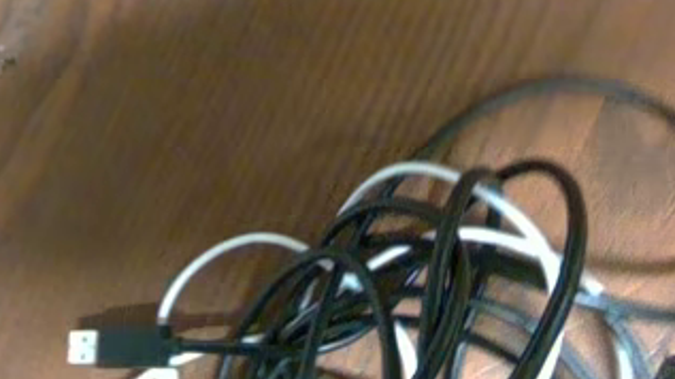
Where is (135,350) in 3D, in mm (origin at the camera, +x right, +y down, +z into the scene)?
(-74, 58, 247)

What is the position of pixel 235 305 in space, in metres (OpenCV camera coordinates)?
(-0.038, 0.043, 0.253)

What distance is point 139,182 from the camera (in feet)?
0.88

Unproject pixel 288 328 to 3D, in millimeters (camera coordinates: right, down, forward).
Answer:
(-18, 48, 240)

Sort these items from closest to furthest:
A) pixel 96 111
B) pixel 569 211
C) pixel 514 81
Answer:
pixel 569 211 → pixel 514 81 → pixel 96 111

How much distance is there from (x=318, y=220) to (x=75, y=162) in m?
0.10

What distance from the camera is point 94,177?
0.27 metres

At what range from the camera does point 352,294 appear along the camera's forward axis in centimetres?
23.3

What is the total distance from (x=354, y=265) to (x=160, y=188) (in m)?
0.09

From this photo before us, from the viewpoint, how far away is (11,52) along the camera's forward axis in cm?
28.6

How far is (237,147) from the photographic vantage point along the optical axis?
26.4cm

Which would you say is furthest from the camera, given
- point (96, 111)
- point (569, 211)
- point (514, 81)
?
point (96, 111)

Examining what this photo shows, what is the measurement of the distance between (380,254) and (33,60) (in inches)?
6.69

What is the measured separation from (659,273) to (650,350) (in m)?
0.03

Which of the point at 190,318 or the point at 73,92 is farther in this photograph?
the point at 73,92

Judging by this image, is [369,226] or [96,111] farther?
[96,111]

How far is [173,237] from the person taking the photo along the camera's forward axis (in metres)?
0.26

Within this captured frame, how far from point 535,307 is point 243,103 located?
0.13m

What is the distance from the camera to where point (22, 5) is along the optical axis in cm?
28.9

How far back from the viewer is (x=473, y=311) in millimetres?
240

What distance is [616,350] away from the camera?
0.23 metres

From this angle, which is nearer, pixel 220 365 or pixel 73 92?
pixel 220 365

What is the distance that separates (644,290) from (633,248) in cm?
1.4
